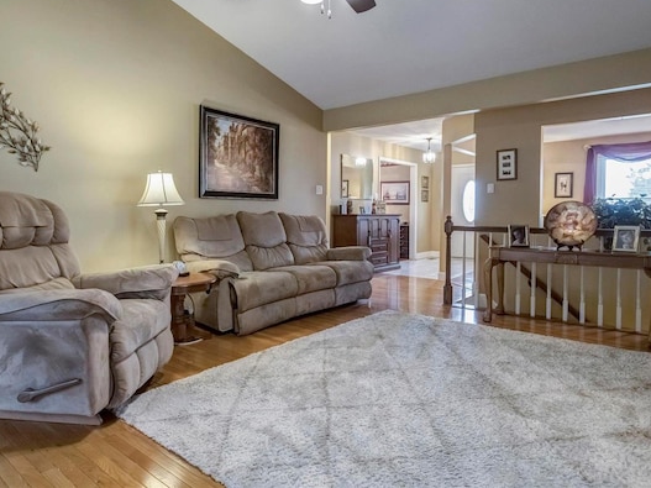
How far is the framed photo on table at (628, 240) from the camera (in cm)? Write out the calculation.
Endpoints: (612, 238), (639, 238)
Physical size ~ 22.2 cm
Size in the image = 639 - 612 = 27 px
Focal length ~ 430 px
Depth = focal length * physical size / size in the image = 430 * 22.2 / 27 = 353.6 cm
